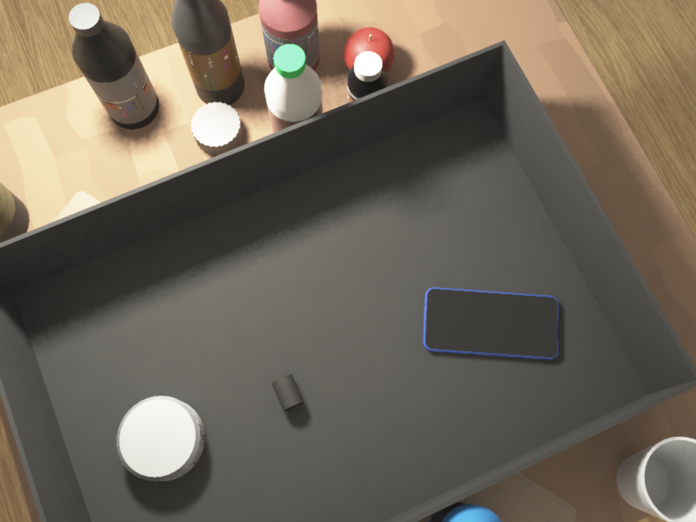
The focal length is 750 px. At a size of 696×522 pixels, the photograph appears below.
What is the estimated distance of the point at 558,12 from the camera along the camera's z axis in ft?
3.122

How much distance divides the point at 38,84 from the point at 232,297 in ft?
4.188

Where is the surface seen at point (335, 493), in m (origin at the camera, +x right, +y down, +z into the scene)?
(-0.013, 0.242, 0.780)

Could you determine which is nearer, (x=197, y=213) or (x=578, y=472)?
(x=578, y=472)

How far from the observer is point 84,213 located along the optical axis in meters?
0.742

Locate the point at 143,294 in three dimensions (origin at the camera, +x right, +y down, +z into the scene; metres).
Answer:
(-0.229, 0.038, 0.839)

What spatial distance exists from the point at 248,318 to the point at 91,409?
0.628ft

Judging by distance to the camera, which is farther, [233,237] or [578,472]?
[233,237]

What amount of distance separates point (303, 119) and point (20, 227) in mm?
347

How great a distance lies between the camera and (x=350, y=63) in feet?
2.915

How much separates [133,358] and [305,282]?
206mm

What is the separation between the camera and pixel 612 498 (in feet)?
2.571

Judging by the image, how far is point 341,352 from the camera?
2.697 ft

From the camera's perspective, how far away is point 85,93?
35.98 inches

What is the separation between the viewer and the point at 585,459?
2.607ft

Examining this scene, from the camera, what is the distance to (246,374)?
2.672 feet

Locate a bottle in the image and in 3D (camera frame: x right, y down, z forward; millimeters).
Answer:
(112, 68), at (-244, -200, 777)
